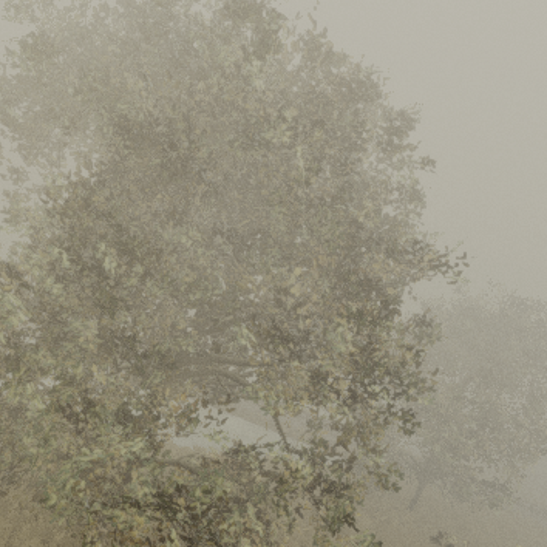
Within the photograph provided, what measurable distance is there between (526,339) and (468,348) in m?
5.21

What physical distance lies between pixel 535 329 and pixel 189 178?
73.1ft

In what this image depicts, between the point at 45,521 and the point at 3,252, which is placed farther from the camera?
the point at 3,252

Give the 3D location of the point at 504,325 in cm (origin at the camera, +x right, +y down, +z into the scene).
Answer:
(1358, 291, 2795)

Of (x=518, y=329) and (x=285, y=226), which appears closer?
(x=285, y=226)

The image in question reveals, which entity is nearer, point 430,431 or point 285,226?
point 285,226

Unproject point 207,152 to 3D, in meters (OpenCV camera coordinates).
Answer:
(-1.35, -2.66, 10.59)

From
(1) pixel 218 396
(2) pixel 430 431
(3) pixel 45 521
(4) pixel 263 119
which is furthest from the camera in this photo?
(2) pixel 430 431

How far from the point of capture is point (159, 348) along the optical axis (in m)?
11.9

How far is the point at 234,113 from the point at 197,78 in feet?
5.58

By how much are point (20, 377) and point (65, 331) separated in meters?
1.53

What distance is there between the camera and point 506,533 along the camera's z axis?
105ft

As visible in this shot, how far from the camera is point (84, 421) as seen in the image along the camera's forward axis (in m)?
11.3

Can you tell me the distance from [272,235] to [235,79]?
3.92 meters

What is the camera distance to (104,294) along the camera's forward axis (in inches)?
418

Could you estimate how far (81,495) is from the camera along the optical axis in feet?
34.3

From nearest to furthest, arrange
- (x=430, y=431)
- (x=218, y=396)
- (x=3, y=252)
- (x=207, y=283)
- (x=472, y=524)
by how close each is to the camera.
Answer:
1. (x=207, y=283)
2. (x=218, y=396)
3. (x=430, y=431)
4. (x=472, y=524)
5. (x=3, y=252)

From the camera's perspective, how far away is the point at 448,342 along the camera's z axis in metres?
26.5

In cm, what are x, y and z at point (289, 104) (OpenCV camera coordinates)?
(43, -414, 1161)

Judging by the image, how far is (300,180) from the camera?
32.4 feet

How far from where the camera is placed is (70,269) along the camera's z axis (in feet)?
35.4

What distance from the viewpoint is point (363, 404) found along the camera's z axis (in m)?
12.0
